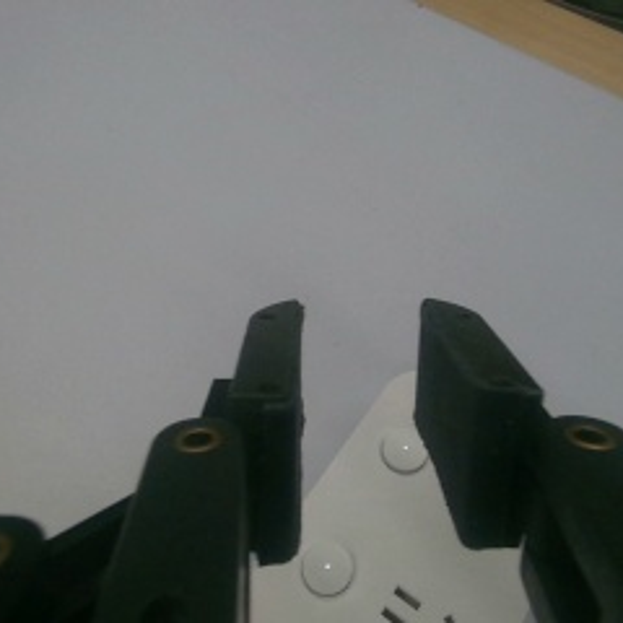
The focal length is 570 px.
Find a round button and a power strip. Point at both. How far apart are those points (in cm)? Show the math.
Round button: pixel (325, 561), depth ~ 15.6 cm
Power strip: pixel (382, 567), depth ~ 15.5 cm
Difference in the image plane ~ 1.6 cm
Depth difference = 15.6 - 15.5 = 0.1 cm
Straight-line distance = sqrt(difference in the image plane**2 + depth difference**2) = sqrt(1.6**2 + 0.1**2) = 1.6 cm
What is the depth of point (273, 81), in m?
0.330
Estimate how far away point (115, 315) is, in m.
0.238
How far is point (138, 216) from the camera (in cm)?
27.0
